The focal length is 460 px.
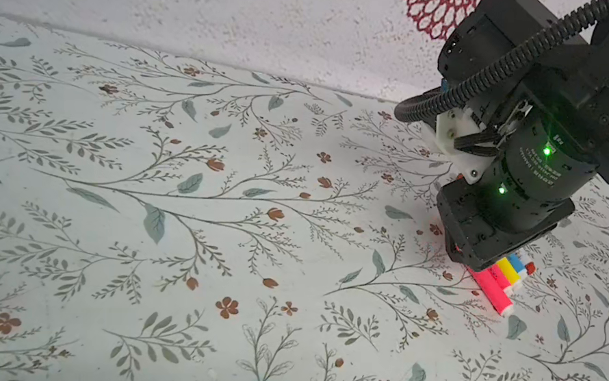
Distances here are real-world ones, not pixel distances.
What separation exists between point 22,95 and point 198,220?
0.620 feet

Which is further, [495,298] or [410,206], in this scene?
[410,206]

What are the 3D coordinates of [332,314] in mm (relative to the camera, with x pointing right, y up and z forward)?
(23, -94, 367)

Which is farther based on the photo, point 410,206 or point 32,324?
point 410,206

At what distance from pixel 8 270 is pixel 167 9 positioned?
1.151 feet

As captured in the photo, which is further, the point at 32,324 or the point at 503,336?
the point at 503,336

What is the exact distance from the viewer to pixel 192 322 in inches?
13.31

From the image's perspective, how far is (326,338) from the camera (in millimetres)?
351

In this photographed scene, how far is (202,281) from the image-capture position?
14.35 inches

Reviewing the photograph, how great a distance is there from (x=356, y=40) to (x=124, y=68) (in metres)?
0.282

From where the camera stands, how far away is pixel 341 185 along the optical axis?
48.8 centimetres

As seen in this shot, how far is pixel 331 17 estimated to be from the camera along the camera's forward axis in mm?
617

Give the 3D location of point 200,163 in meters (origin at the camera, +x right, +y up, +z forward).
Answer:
(-0.090, 0.021, 0.457)

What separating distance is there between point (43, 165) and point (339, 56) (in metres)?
0.378

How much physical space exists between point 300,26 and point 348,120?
13.4 cm

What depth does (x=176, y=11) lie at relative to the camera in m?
0.594

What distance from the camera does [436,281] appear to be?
16.57 inches

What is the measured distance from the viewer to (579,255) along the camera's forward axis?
1.673 feet

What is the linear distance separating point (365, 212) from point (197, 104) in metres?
0.203

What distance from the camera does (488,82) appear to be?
26.6cm

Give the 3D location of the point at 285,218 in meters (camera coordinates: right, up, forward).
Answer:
(-0.015, -0.026, 0.433)

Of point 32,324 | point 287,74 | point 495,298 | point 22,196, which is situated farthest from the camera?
point 287,74

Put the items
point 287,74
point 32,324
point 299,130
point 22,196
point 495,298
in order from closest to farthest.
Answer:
point 32,324, point 22,196, point 495,298, point 299,130, point 287,74
